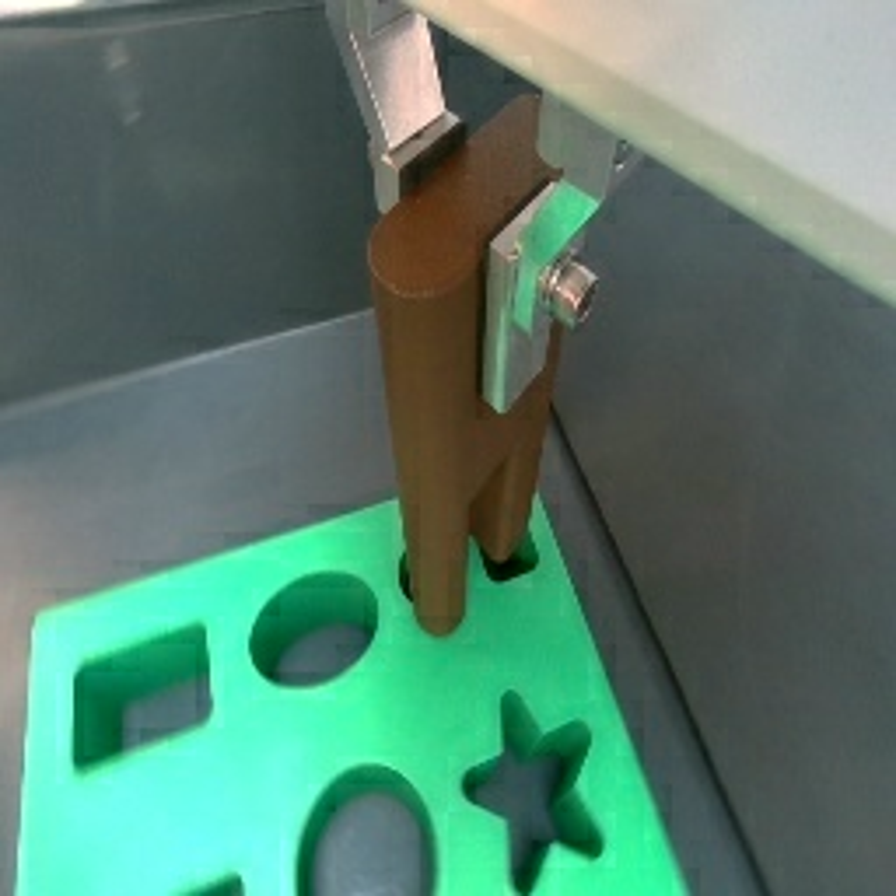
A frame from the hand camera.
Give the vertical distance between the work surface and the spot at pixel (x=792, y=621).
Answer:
Around 5.2 cm.
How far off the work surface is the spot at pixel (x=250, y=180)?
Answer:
Around 8.1 cm.
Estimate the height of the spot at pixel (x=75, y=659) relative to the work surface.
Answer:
Around 4.8 cm.
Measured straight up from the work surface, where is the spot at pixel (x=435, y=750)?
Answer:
Around 4.7 cm.
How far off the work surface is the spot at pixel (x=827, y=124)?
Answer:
Around 25.3 cm.
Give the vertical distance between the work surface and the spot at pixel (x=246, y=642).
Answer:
Around 4.8 cm.
